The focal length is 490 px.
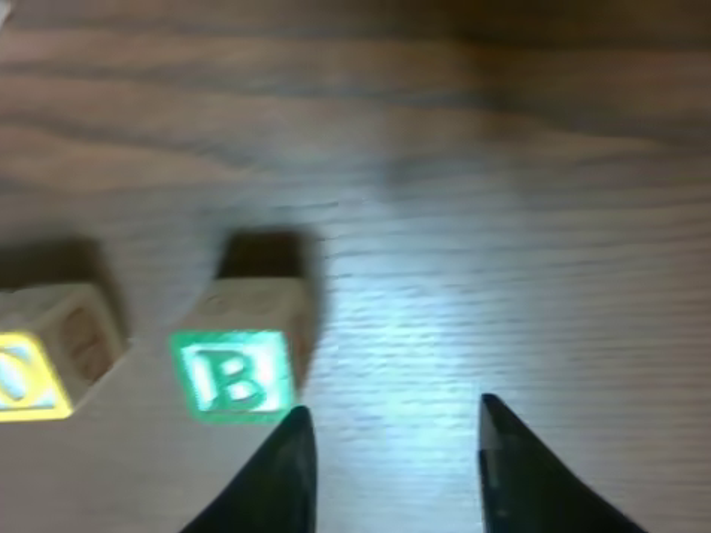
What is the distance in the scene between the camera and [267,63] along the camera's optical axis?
12.3cm

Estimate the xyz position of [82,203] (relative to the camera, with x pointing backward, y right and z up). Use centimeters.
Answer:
(-14.8, -8.1, 1.9)

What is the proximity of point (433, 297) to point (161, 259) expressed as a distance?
0.084 m

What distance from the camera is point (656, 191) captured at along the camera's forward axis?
0.123 meters

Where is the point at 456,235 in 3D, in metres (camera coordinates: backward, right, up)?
(-0.136, 0.029, 0.009)

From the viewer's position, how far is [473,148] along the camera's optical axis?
0.125m

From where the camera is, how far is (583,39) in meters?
0.111

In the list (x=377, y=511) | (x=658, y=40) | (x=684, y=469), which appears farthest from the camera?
(x=377, y=511)

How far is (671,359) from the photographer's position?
5.62 inches

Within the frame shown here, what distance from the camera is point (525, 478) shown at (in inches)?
2.47

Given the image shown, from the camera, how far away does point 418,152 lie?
0.418 ft

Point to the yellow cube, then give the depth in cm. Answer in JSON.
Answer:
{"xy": [12, 375], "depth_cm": 14.0}

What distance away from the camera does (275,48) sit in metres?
0.122

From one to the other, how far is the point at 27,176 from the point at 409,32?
0.387 feet

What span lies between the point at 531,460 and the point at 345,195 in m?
0.088

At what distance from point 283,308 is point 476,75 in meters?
0.078

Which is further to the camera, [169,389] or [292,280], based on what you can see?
[169,389]

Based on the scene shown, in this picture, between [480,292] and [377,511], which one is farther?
[377,511]
